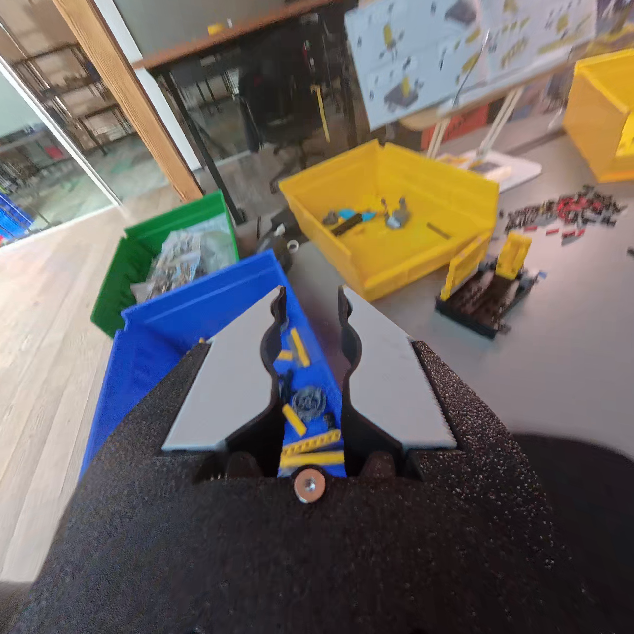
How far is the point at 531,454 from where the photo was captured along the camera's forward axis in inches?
8.72

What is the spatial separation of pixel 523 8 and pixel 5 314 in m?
3.343

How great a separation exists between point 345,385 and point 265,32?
6.241 ft

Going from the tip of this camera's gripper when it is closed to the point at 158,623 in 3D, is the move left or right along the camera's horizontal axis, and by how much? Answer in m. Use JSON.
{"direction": "left", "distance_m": 0.022}

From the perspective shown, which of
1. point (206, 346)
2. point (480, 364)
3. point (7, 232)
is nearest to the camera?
point (206, 346)

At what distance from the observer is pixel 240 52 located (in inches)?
52.92

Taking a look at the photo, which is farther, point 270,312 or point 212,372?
point 270,312

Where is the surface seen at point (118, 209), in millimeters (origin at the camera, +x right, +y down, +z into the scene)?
(-2375, -1283, 3175)

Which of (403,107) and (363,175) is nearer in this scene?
(403,107)

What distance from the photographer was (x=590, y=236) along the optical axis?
0.369m

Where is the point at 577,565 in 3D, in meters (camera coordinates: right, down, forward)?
(0.172, 0.164, 0.176)

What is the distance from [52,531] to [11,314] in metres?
2.043

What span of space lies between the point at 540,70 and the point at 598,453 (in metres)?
0.490

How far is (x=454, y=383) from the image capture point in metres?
0.079

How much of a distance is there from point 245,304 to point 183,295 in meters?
0.083

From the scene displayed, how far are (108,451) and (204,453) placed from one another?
2.2 centimetres

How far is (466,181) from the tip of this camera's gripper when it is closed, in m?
0.342

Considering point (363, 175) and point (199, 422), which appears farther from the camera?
point (363, 175)

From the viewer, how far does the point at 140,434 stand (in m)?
0.065

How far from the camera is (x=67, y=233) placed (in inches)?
121.75

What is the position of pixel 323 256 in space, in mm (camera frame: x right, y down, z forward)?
(11, -111, 488)

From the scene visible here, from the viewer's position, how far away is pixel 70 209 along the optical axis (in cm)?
355.3

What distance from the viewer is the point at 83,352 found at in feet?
5.212

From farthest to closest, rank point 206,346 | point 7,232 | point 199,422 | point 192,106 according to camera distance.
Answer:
point 7,232 > point 192,106 > point 206,346 > point 199,422

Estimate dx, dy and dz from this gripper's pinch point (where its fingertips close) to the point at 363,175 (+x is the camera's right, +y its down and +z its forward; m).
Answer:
(0.095, -0.272, 0.387)

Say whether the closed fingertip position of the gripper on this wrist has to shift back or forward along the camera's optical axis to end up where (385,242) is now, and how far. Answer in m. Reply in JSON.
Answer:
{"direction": "forward", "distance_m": 0.311}

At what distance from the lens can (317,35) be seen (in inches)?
54.95
